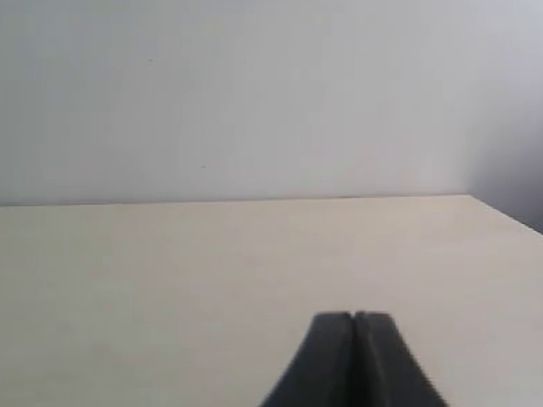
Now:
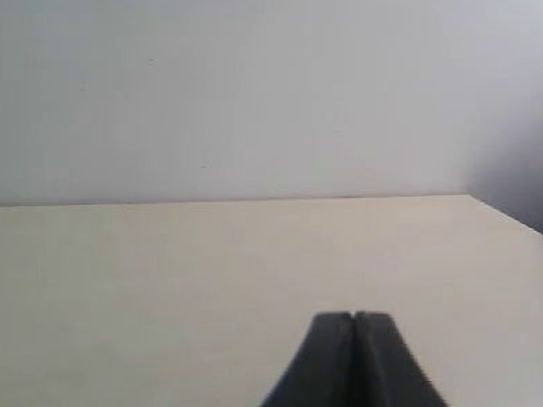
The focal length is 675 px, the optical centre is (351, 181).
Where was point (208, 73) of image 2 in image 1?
[206, 73]
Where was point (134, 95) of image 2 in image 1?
[132, 95]
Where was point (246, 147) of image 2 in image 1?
[245, 148]
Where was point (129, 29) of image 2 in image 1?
[128, 29]
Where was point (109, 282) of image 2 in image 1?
[107, 282]
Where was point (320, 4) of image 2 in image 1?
[319, 5]
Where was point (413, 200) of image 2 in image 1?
[412, 200]
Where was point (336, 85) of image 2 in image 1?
[334, 86]
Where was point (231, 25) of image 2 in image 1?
[230, 25]
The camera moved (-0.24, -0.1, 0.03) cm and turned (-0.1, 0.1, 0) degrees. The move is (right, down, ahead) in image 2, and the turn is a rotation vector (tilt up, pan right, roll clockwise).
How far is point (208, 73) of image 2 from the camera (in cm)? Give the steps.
In image 1: (206, 73)
Lens distortion: small
With the camera's turn undone = (206, 73) rotated by (0.1, -0.1, 0) degrees = (205, 72)
Disparity in x = 205 − 208 = -3 px, too small to triangulate
Depth ≈ 75.8 cm
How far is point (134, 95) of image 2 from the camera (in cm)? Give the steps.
In image 1: (132, 95)
Lens distortion: small
With the camera's turn undone = (132, 95) rotated by (0.1, -0.1, 0) degrees = (131, 94)
Disparity in x = 131 − 134 = -3 px, too small to triangulate
Depth ≈ 71.4 cm
